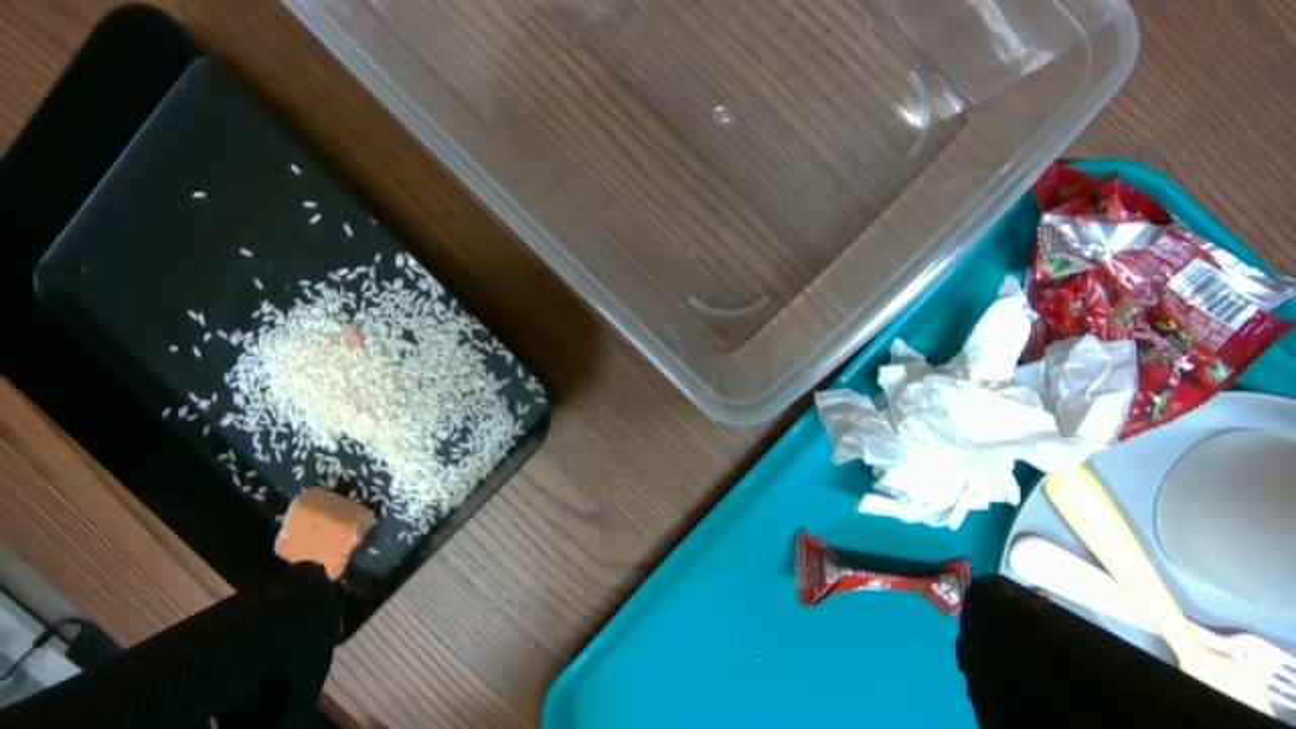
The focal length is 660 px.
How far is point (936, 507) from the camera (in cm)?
28.6
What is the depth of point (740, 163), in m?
0.31
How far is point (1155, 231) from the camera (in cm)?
26.3
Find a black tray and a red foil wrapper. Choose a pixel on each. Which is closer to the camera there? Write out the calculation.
Black tray: pixel (142, 264), depth ≈ 34.1 cm
Red foil wrapper: pixel (825, 578), depth ≈ 30.7 cm
Compare the depths: 30.7 < 34.1
Closer to the camera: red foil wrapper
